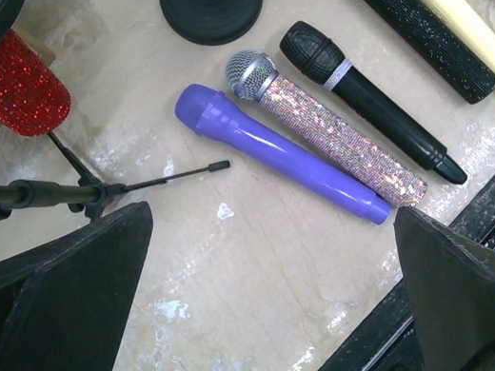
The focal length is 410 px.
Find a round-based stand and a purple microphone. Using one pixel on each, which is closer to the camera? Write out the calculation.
Round-based stand: pixel (212, 18), depth: about 42.7 cm
Purple microphone: pixel (207, 111), depth: about 38.6 cm
Compare the depths: 38.6 < 42.7
Closer to the camera: purple microphone
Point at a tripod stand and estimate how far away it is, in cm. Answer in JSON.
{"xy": [89, 197], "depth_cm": 35.7}
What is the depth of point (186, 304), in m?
0.411
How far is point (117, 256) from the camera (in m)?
0.118
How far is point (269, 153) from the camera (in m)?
0.398
